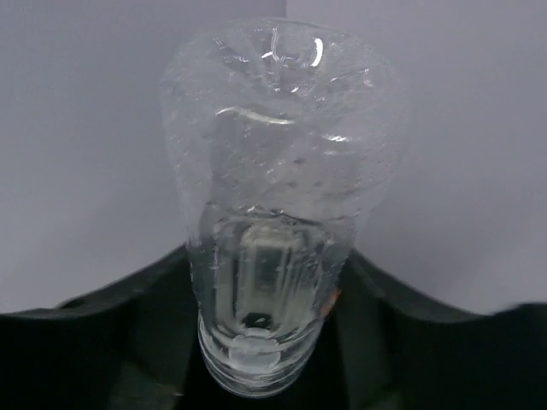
viewer distance to the spot at (479, 150): 0.245 metres.
viewer distance to the spot at (496, 206): 0.258 metres.
viewer distance to the spot at (84, 301): 0.080 metres.
viewer distance to the spot at (38, 186): 0.271 metres.
viewer distance to the spot at (478, 278): 0.311 metres.
viewer distance to the spot at (469, 177): 0.263 metres.
range to the spot at (439, 37): 0.224 metres.
Distance (the spot at (439, 37), the spot at (84, 301)): 0.251 metres.
